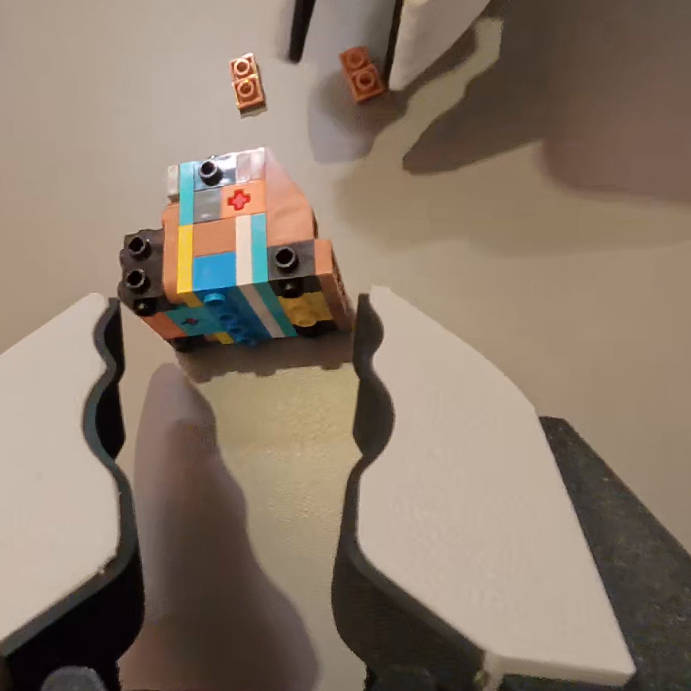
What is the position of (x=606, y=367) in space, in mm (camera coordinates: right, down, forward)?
(54, 5, 149)

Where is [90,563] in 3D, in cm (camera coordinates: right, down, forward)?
(-2.9, 2.4, 6.8)

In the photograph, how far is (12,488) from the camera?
7.5cm

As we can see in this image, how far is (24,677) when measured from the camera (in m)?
0.060

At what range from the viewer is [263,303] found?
0.136 metres

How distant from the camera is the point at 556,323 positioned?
153 mm

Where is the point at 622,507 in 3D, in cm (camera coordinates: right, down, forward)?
(3.2, 2.0, 8.4)

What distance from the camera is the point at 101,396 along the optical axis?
0.092 m

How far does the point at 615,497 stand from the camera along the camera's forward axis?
0.085 meters

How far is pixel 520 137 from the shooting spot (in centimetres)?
17.0

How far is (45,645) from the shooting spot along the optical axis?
0.062 metres

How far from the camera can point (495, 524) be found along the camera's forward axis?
7.9 centimetres
